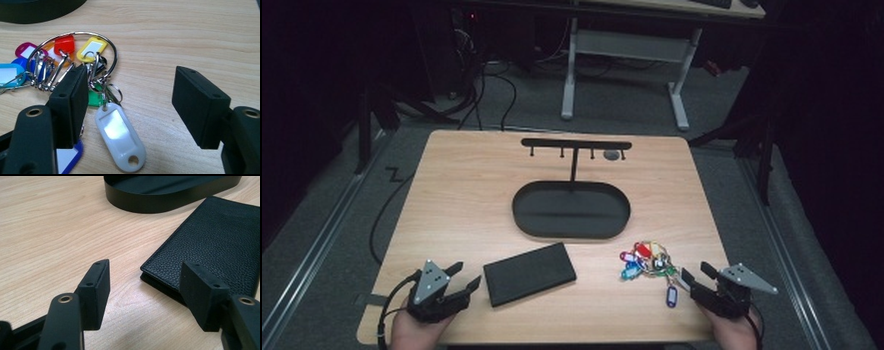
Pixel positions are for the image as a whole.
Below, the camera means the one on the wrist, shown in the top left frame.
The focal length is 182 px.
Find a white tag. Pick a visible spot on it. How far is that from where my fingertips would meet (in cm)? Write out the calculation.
Where the fingertips would meet: at (130, 84), depth ≈ 11.2 cm
White tag: at (119, 137), depth ≈ 12.4 cm
Ahead = object depth − fingertip depth = 12.4 − 11.2 = 1.2 cm
Right of the fingertips ≈ -0.7 cm
Down from the fingertips ≈ 3.7 cm
Distance = √(ahead² + right² + down²) = √(1.2² + (-0.7)² + 3.7²) = 4.0 cm
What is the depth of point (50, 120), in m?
0.065
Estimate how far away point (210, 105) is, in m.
0.070
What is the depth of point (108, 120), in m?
0.129
